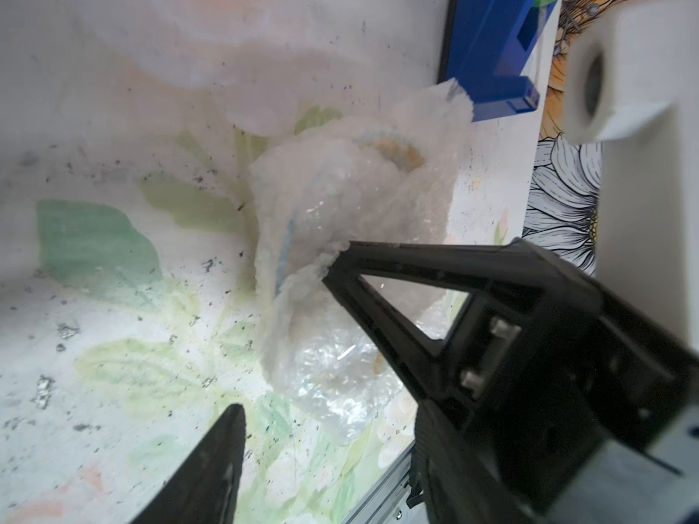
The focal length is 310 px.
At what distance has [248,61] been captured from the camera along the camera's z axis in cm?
12.9

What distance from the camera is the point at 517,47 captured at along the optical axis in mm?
235

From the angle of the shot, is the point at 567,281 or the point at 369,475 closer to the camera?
the point at 567,281

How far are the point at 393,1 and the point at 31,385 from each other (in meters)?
0.25

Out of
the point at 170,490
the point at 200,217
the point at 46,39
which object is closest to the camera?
the point at 170,490

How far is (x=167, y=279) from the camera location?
12.5cm

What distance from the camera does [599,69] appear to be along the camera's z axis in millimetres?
85

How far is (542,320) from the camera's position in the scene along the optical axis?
0.314 feet

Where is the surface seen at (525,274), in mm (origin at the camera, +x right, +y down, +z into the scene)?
(56, 4, 102)

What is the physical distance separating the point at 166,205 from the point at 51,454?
0.311ft

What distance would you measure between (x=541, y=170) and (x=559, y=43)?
20.3 centimetres

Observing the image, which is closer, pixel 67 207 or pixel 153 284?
pixel 67 207

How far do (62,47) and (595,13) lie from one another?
0.72 metres

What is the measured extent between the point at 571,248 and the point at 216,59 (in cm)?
66.8

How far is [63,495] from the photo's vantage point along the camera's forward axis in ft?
0.38

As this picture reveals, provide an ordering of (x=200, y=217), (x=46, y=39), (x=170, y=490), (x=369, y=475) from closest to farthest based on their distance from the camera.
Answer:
(x=170, y=490) → (x=46, y=39) → (x=200, y=217) → (x=369, y=475)

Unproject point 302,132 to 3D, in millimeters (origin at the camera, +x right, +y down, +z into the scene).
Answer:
(-25, -64, 157)

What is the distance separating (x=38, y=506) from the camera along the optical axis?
11.0 cm

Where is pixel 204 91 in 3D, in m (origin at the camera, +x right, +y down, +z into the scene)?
(-0.059, -0.065, 0.119)

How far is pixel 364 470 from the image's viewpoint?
11.64 inches

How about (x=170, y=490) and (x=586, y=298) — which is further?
(x=586, y=298)

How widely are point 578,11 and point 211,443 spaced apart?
0.74 metres

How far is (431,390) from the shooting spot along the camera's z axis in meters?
0.11
